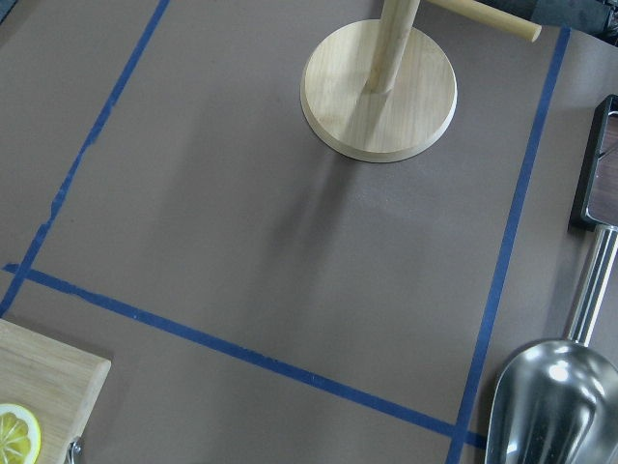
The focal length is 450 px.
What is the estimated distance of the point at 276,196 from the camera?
0.412 m

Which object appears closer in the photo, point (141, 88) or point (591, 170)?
point (591, 170)

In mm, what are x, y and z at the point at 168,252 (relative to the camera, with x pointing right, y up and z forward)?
(-127, -20, 400)

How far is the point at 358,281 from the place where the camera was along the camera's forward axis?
1.284 feet

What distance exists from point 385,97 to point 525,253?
19.1 centimetres

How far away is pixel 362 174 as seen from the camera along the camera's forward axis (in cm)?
41.6

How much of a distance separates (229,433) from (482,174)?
31.7cm

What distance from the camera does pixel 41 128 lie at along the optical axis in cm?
43.2

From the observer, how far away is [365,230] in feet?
1.321

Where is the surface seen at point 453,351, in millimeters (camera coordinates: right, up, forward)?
(120, -102, 376)

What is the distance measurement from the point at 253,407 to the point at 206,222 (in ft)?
0.540

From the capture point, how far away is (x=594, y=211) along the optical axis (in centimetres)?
39.6

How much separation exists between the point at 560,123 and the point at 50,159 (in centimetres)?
48.7

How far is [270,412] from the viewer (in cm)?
36.6

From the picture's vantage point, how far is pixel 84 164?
0.422m

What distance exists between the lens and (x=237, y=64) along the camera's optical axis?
44.7 cm

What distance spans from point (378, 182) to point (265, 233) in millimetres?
115

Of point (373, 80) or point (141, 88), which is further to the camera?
point (141, 88)

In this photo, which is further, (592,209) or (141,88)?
(141,88)

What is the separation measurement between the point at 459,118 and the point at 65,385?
418 mm

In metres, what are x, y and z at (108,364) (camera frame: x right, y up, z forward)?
(-0.169, -0.112, 0.373)
